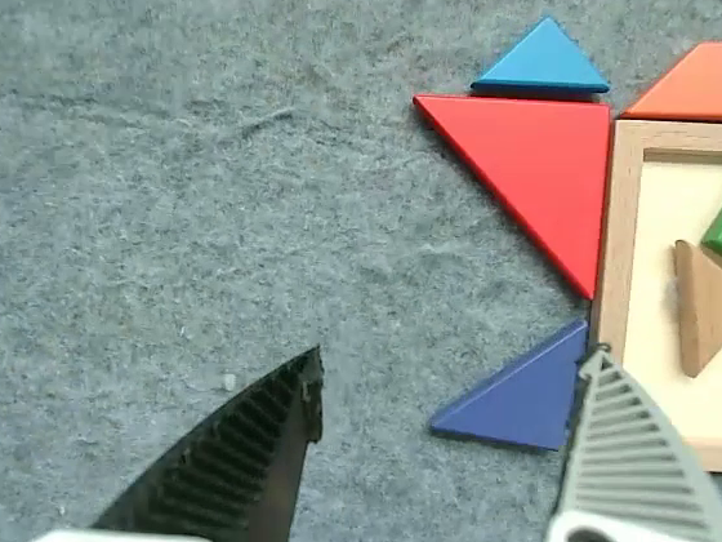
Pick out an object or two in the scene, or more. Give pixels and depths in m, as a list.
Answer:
- red triangle (533, 178): 0.206 m
- light-blue triangle (544, 67): 0.206 m
- dark-blue triangle (520, 398): 0.208 m

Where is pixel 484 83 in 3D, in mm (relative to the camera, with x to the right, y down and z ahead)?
(44, -66, 209)

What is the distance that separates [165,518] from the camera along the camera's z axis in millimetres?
81

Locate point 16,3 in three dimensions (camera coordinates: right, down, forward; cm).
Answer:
(-12.9, -10.0, 21.7)

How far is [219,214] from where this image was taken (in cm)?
21.6

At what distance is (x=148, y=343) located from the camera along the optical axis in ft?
0.714

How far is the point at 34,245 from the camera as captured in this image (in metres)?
0.217

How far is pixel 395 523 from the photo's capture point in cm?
22.0

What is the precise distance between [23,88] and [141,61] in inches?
1.79

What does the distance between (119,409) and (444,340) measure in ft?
0.411

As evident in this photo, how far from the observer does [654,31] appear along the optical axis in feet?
0.704

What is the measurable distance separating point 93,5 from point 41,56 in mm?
27

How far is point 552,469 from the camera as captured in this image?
21.8 centimetres

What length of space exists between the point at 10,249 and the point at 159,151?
0.220ft

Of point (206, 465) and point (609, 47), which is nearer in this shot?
point (206, 465)

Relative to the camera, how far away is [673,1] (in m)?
0.214

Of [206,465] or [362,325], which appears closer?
[206,465]
